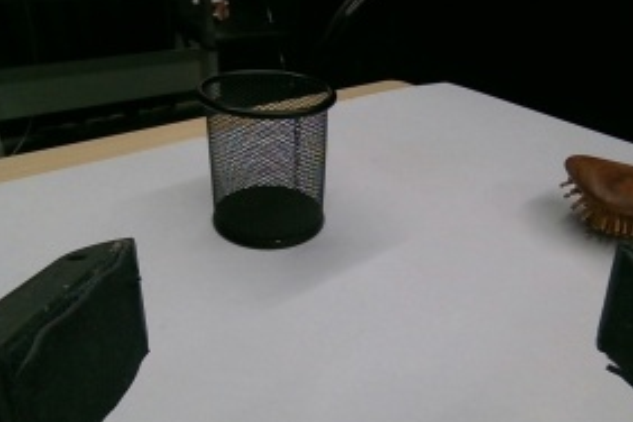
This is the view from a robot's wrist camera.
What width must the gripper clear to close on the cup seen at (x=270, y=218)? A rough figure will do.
approx. 3 in
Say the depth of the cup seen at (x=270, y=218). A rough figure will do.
approx. 13 in
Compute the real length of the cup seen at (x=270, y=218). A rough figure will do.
approx. 5 in
